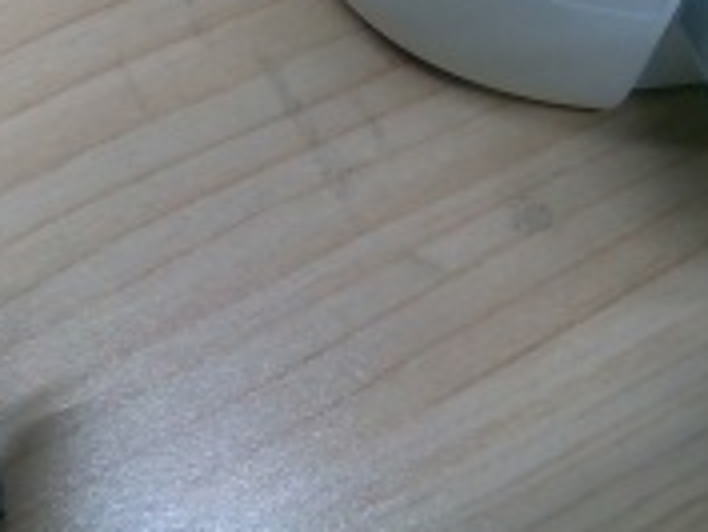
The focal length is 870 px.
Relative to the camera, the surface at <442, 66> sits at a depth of 4.7 inches.
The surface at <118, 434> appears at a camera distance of 3.9 inches.
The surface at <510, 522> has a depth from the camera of 3.8 inches.
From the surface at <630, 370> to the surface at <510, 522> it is 1.0 inches.
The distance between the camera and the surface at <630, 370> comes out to 4.2 inches.
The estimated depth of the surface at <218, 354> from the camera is 4.1 inches.
